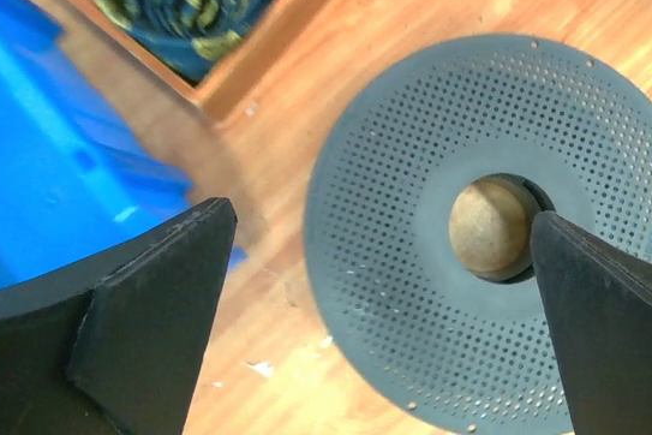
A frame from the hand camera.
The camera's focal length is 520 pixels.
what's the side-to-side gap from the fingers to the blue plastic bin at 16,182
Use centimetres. Left 24 cm
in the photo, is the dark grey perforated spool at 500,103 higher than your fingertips Yes
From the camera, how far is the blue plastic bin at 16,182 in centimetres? 33 cm
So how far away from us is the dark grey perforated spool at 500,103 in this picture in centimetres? 26 cm
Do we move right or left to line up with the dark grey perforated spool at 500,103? Right
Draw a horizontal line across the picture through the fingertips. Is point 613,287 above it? No
